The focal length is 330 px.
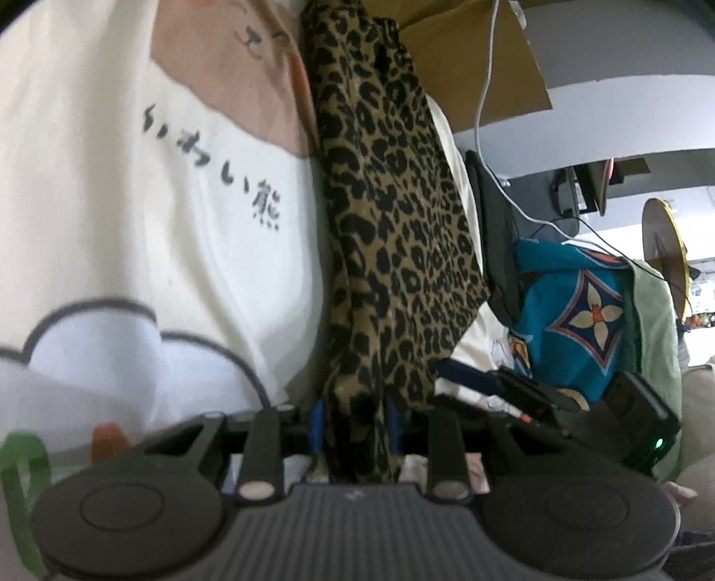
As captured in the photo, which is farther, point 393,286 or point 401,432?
point 393,286

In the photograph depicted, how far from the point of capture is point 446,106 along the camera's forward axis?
16.29 inches

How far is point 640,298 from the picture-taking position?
440 millimetres

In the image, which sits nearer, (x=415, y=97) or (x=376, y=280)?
(x=376, y=280)

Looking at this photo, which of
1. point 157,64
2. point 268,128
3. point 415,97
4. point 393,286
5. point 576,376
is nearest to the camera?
point 157,64

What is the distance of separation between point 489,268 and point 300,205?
13.27 inches

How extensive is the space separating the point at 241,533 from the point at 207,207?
0.387 feet

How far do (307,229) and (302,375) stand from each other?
7.6cm

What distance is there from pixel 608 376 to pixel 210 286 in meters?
0.64

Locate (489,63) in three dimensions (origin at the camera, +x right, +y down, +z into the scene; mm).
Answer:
(173, -314, 314)

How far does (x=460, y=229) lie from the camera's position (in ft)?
1.19

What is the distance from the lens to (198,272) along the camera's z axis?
4.58 inches

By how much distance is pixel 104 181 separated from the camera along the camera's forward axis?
3.29 inches

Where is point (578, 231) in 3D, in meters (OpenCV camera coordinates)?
(0.622, -0.217, 0.754)

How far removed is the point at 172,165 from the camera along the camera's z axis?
0.11 metres

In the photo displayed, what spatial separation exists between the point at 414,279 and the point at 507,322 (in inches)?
13.33

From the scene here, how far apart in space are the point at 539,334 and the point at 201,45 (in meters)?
0.65

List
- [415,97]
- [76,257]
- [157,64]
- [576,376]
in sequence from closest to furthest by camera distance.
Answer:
1. [76,257]
2. [157,64]
3. [415,97]
4. [576,376]

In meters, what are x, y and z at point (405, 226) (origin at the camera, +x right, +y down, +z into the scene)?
(0.039, -0.063, 0.247)

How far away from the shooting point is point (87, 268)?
78mm

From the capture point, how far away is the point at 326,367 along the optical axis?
0.558 feet

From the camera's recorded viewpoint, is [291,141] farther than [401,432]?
Yes

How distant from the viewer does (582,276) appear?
521 millimetres
